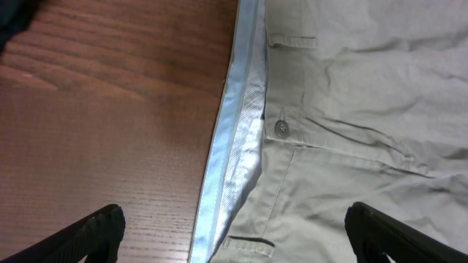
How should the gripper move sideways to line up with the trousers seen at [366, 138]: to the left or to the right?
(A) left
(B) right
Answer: B
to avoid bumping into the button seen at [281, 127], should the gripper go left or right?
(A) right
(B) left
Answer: B
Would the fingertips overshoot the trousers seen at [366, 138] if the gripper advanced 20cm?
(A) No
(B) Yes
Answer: B
